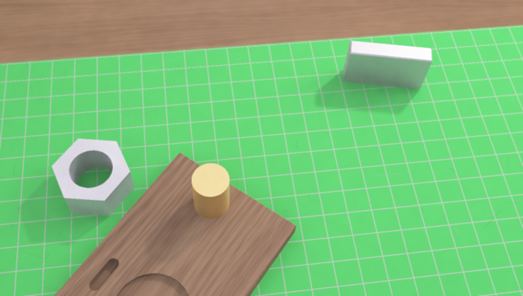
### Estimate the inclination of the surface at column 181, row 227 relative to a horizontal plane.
Around 0 deg

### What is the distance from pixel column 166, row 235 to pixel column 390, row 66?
Around 0.177 metres

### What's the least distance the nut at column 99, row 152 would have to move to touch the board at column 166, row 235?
Around 0.010 metres

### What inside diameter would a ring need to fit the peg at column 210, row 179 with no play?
Around 0.020 metres

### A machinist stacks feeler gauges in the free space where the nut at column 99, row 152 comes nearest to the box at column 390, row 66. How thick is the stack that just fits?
Around 0.153 metres

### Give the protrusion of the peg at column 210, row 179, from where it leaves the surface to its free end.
Around 0.028 metres

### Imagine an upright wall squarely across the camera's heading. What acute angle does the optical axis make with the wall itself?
Around 31 deg

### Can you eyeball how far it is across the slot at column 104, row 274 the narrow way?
Around 0.006 metres

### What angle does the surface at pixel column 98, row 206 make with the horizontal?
Around 90 deg

